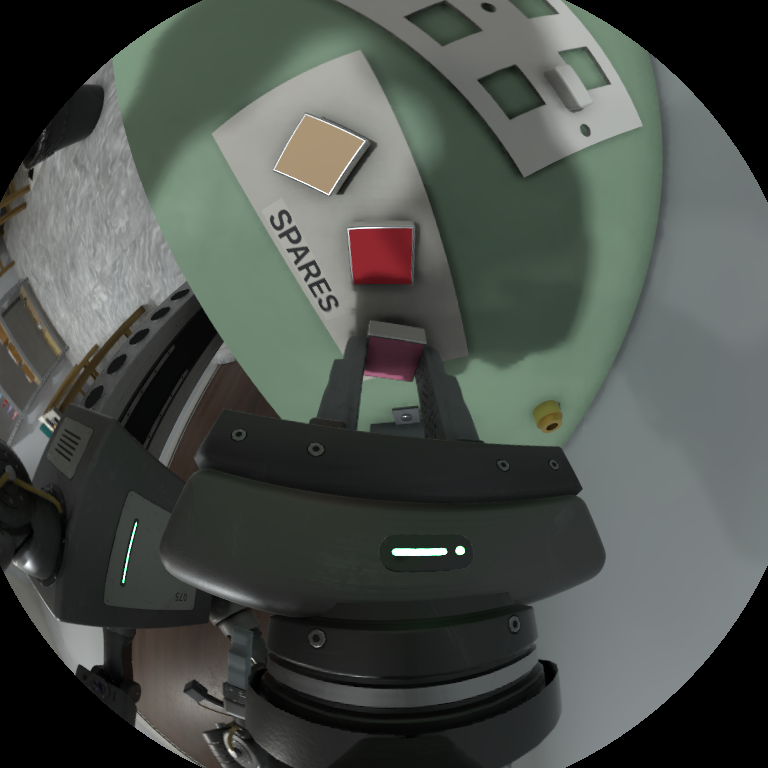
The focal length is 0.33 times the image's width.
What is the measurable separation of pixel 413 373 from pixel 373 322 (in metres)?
0.039

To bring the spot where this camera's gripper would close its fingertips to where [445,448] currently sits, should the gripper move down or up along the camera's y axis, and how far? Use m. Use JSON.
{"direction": "down", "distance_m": 0.034}

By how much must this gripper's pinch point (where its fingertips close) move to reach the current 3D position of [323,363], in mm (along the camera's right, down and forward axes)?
(-51, 1, 40)

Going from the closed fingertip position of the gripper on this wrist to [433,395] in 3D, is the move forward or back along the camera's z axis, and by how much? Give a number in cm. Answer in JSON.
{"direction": "back", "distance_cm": 4.0}

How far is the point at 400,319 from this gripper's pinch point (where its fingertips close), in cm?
2.5

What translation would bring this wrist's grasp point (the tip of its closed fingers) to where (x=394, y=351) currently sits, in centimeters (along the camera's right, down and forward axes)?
(0.1, -0.1, -1.2)

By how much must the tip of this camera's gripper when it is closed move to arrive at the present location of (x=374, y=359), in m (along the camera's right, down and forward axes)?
(-0.010, 0.003, -0.007)

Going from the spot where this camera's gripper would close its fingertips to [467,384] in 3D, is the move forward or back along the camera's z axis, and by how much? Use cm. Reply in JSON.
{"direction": "forward", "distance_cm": 5.2}

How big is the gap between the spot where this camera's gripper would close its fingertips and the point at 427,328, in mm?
31

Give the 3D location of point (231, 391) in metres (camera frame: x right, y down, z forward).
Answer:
(-0.749, 0.037, 1.105)

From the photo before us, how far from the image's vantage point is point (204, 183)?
0.088 metres

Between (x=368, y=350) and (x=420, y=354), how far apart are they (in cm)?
2.9

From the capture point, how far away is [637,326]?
0.137m

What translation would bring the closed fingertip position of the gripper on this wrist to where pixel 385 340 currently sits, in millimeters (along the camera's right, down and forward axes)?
(-4, -6, -17)

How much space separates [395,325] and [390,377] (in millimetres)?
32

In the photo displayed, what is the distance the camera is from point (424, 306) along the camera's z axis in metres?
0.149

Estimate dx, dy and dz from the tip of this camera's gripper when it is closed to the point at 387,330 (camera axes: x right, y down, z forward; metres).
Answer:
(-0.003, -0.012, -0.015)

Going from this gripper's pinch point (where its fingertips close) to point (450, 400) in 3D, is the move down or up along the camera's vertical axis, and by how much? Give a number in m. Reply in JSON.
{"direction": "down", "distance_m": 0.024}

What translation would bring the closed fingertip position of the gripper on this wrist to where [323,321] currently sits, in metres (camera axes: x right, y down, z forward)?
(-0.044, -0.023, 0.007)

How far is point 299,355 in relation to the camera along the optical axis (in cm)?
18.6
